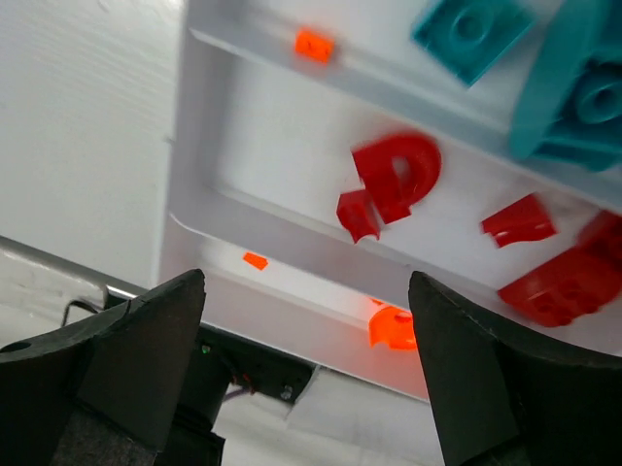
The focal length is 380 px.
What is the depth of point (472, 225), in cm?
21.8
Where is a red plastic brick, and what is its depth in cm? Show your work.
Location: (523, 220)
Edge pixels: (493, 239), (546, 212)
Apparent size = √((546 − 493)² + (239 − 212)²) = 59 px
Actual size ≈ 3.0 cm
Distance from the camera = focal length × actual size / apparent size = 380 × 3.0 / 59 = 19.3 cm
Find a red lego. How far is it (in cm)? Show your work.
Location: (569, 286)
Edge pixels: (546, 263), (577, 315)
Apparent size = √((577 − 546)² + (315 − 263)²) = 61 px
Actual size ≈ 3.5 cm
Distance from the camera = focal length × actual size / apparent size = 380 × 3.5 / 61 = 21.8 cm
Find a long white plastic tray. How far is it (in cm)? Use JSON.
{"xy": [270, 121], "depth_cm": 19.9}
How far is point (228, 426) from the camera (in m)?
0.50
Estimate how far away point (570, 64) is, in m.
0.12
